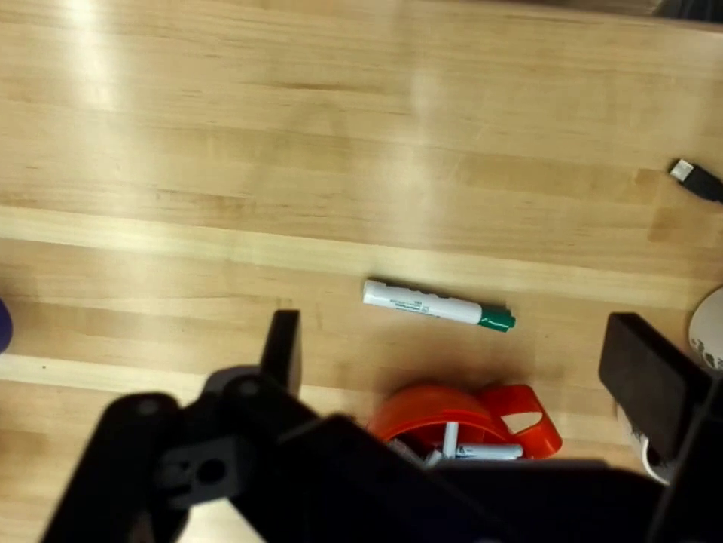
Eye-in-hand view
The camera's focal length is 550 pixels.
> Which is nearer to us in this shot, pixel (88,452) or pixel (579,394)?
Pixel (88,452)
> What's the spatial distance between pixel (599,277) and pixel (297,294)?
23.5 cm
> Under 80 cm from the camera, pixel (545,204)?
Yes
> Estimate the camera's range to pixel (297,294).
43.9 cm
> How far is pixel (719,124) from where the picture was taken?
38.8 cm
